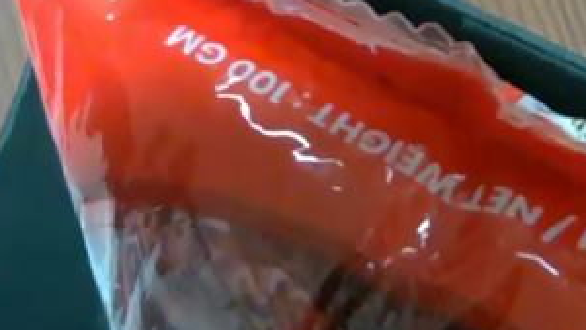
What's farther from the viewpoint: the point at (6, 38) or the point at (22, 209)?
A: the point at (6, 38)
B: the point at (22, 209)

A

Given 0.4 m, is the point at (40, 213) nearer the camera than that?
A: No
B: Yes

B

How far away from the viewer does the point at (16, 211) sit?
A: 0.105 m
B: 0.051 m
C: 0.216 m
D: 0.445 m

C

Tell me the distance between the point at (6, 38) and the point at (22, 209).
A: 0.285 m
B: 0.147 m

B

